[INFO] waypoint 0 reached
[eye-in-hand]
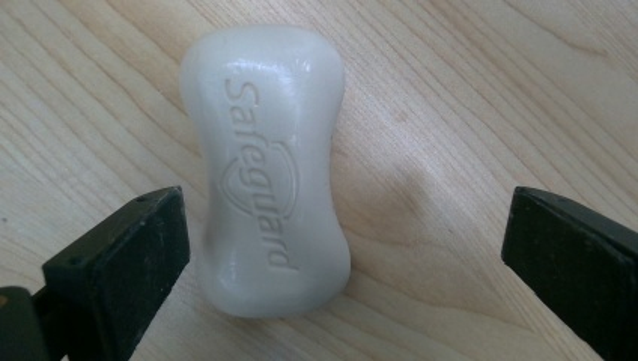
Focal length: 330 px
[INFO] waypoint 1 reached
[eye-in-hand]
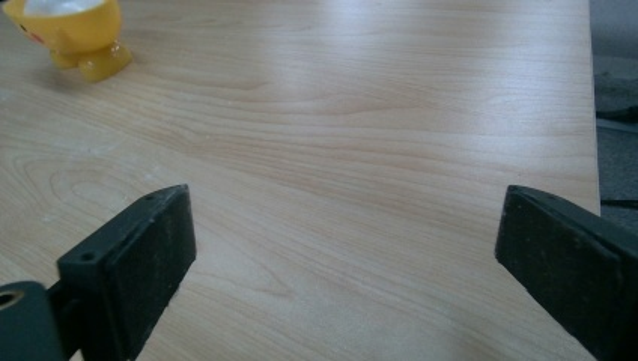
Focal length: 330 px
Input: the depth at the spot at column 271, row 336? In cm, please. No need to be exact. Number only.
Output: 12
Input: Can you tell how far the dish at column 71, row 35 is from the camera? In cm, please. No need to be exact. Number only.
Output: 25
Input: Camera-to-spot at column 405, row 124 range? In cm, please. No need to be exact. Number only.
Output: 19
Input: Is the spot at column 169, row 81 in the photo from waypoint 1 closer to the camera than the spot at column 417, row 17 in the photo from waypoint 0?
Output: No.
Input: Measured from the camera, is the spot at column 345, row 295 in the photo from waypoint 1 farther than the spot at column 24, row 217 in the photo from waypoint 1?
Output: No.
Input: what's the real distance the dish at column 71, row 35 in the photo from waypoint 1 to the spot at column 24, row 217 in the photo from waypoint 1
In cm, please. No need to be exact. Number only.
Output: 15
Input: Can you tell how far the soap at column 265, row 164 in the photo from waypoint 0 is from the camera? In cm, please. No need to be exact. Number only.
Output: 9
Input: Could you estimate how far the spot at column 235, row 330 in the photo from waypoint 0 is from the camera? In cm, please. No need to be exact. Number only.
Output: 13
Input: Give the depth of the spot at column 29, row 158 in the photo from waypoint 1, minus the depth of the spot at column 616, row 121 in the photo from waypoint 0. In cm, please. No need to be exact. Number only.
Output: 9
